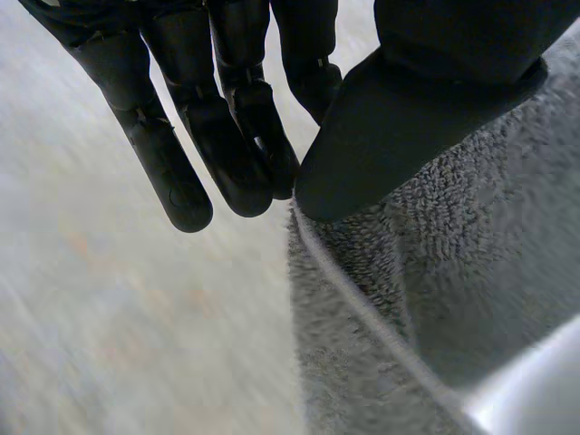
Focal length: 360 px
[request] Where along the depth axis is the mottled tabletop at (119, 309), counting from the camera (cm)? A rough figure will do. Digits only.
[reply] 55
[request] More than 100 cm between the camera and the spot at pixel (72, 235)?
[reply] No.
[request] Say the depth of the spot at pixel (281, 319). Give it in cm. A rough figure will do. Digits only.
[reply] 56
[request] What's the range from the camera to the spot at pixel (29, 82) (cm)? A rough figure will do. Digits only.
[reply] 65
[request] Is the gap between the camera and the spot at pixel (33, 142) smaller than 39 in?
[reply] Yes.
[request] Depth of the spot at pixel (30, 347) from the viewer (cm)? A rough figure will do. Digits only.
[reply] 53
